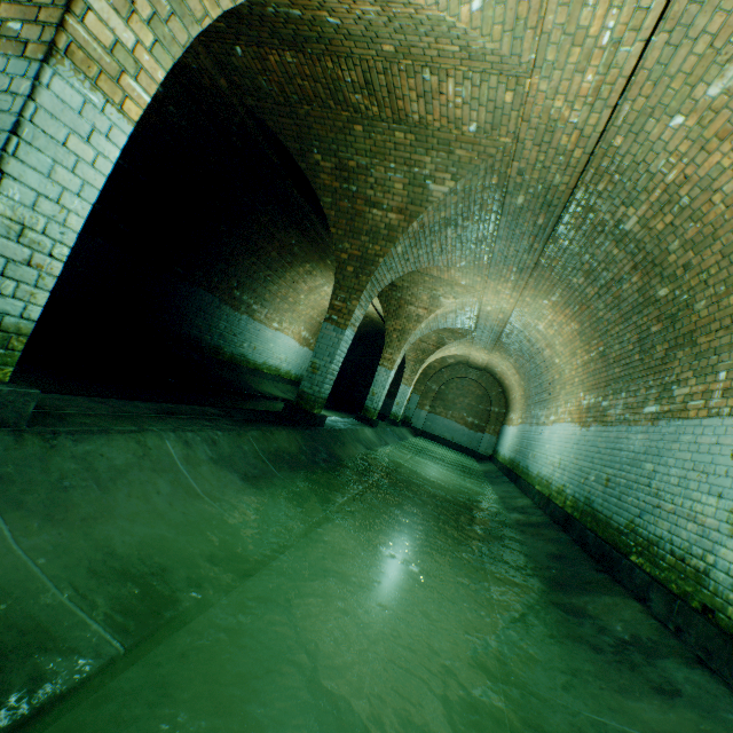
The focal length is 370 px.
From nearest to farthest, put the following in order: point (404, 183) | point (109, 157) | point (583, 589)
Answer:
point (109, 157)
point (583, 589)
point (404, 183)

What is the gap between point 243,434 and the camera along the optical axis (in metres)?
4.07

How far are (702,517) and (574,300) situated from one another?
4.71 metres

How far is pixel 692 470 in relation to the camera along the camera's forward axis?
11.8 ft

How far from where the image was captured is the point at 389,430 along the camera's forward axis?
1321cm

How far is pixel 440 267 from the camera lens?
350 inches

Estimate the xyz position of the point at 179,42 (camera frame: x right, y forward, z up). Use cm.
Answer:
(-112, 220, 194)

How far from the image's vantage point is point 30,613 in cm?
139

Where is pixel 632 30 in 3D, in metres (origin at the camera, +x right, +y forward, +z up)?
(2.06, 2.84, 2.61)

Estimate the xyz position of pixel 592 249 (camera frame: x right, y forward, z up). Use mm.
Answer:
(3426, 5551, 1778)

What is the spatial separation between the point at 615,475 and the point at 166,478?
5.53 meters

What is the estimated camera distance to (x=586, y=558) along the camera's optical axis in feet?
14.9

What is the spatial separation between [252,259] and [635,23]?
960 centimetres

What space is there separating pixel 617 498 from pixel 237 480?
15.6 ft

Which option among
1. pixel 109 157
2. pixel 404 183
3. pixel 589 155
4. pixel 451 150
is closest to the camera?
pixel 109 157

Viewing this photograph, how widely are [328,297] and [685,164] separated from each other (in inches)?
486

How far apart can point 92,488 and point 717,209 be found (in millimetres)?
5573

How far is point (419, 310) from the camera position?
1077 centimetres

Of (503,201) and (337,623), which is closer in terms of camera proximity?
(337,623)

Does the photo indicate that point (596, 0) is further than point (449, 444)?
No

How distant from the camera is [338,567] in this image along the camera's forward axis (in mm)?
2932

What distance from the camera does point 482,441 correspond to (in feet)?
64.4
